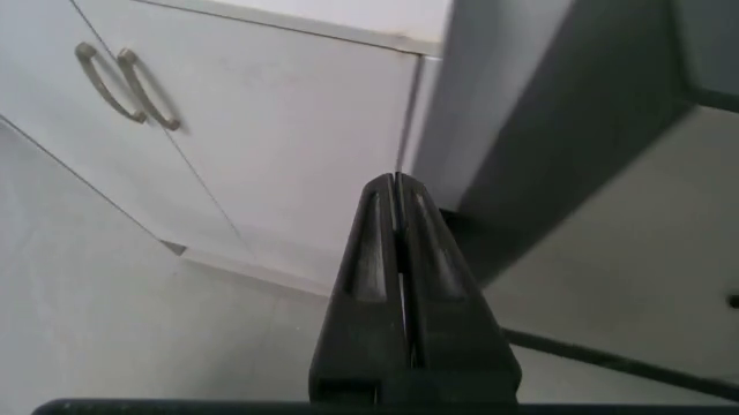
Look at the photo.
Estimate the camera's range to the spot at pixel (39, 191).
~115.3 cm.
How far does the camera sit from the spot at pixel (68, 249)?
~106.8 cm.
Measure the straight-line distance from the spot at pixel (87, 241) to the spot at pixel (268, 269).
~56.0 cm.
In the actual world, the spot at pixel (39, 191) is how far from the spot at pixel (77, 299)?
~40.7 cm.
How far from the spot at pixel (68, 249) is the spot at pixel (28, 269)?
~11.0 cm.
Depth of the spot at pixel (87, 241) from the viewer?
~107.8 cm.
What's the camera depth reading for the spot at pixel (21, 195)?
~115.0 cm.
